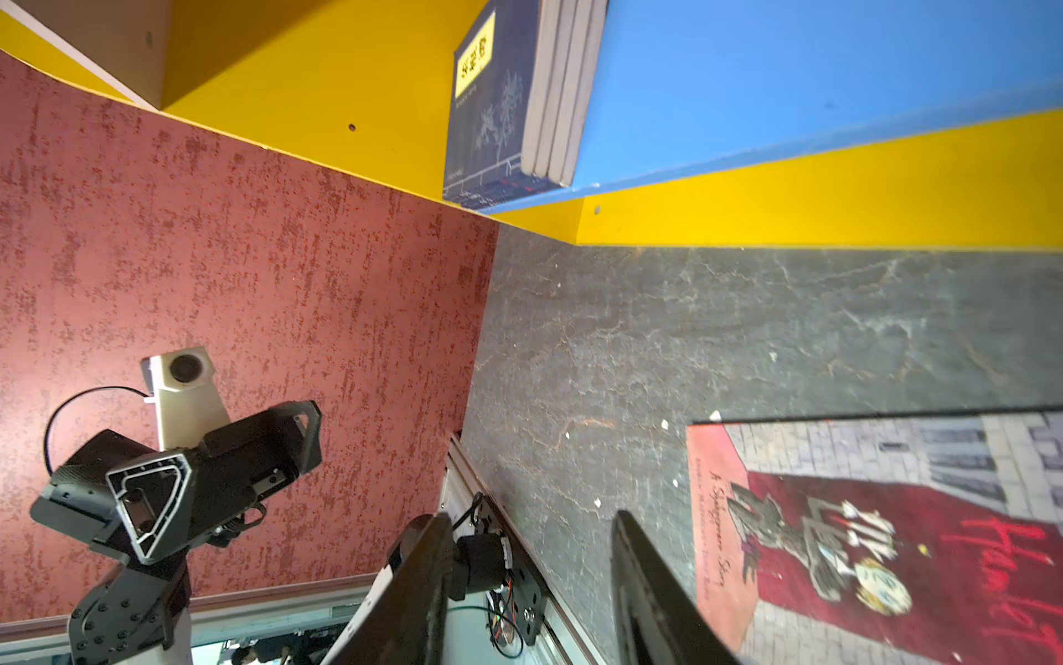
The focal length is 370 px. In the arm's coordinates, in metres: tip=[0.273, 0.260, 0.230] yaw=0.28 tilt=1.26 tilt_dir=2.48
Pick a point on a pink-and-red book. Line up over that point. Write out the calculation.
Pink-and-red book: pixel (892, 535)
Spot straight below the gripper: (893, 513)
Gap right in the image ≈ -0.004 m
Gap up in the image ≈ -0.009 m
Image right, in the arm's axes = (cos(yaw), sin(yaw)) = (cos(0.28), sin(0.28)) = (0.961, 0.276)
Image up, in the arm's axes = (-sin(yaw), cos(yaw)) = (-0.276, 0.961)
Move = gap right × image right + gap up × image up = -0.004 × (0.961, 0.276) + (-0.009) × (-0.276, 0.961) = (-0.001, -0.010) m
Target = tip + move = (0.273, 0.260) + (-0.001, -0.010) = (0.272, 0.250) m
Distance to move = √((-0.001)² + (-0.010)²) = 0.010 m
Already lined up (within 0.02 m)? 0.010 < 0.02, so yes
